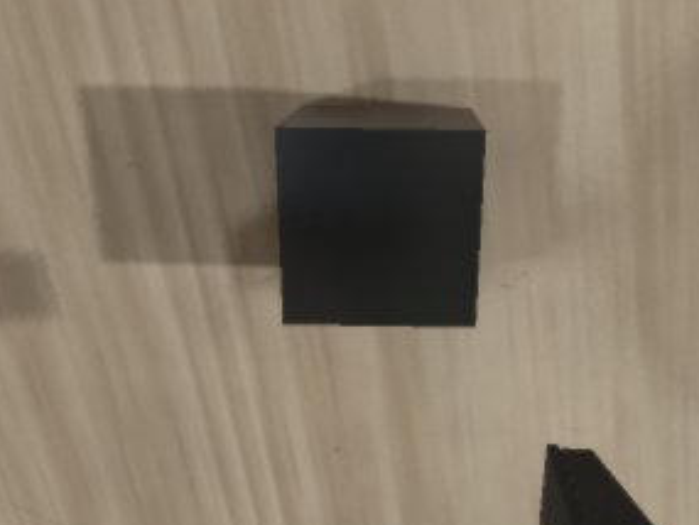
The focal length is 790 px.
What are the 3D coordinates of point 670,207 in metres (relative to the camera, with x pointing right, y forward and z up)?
(0.080, 0.193, 0.014)

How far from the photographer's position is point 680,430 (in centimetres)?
21.0

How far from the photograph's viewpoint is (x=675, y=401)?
208 millimetres

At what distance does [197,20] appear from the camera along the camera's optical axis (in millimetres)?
190

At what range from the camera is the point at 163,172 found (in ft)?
0.658

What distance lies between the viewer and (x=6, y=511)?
9.17 inches

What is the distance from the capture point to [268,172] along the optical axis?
0.652 ft

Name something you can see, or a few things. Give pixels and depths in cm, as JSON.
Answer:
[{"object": "block", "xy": [378, 214], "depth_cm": 15.8}]

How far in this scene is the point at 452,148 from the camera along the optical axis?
0.153 meters

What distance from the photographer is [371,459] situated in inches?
8.65
